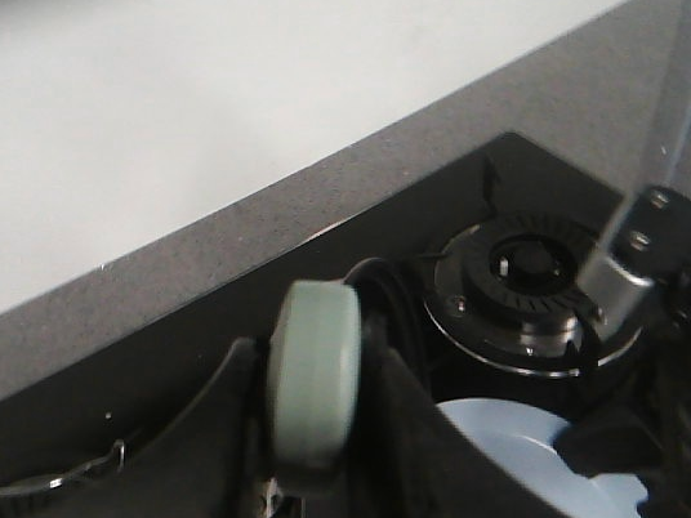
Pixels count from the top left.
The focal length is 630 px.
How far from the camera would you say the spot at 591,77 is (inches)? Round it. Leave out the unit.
30
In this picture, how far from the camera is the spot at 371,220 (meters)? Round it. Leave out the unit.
0.63
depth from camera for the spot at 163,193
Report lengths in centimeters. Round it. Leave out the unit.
60
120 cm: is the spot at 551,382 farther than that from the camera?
no
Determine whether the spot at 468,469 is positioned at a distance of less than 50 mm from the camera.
no
